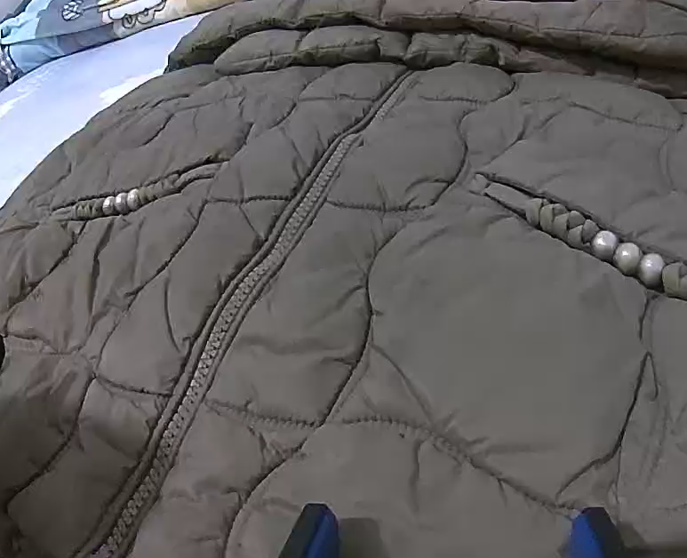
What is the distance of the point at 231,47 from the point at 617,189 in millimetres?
284

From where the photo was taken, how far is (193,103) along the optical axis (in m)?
0.337

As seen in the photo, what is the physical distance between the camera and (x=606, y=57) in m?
0.261

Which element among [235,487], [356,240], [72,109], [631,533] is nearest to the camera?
[631,533]

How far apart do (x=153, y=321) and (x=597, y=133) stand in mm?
199

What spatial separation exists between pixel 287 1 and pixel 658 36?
9.53 inches

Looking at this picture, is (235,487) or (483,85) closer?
(235,487)

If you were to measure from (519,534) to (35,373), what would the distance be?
19.0 centimetres

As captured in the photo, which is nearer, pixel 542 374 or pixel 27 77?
pixel 542 374

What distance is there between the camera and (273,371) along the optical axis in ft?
0.537

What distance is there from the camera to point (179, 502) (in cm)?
14.1

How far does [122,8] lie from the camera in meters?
0.742

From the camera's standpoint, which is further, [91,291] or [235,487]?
[91,291]

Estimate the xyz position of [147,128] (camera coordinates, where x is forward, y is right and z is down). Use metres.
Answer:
(0.330, -0.128, -0.100)

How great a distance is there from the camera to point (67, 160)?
333mm

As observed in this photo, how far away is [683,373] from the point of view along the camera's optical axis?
0.424 feet

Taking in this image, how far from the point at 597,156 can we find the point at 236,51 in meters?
0.255

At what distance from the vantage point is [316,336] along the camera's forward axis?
169mm

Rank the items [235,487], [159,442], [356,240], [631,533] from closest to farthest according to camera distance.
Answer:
[631,533]
[235,487]
[159,442]
[356,240]

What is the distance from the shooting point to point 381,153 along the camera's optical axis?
0.234m

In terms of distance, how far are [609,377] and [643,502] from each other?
0.037 metres

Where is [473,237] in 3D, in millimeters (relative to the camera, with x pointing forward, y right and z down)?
(182, 43, -14)

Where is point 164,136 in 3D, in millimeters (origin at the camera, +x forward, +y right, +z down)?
(309, -108, -87)
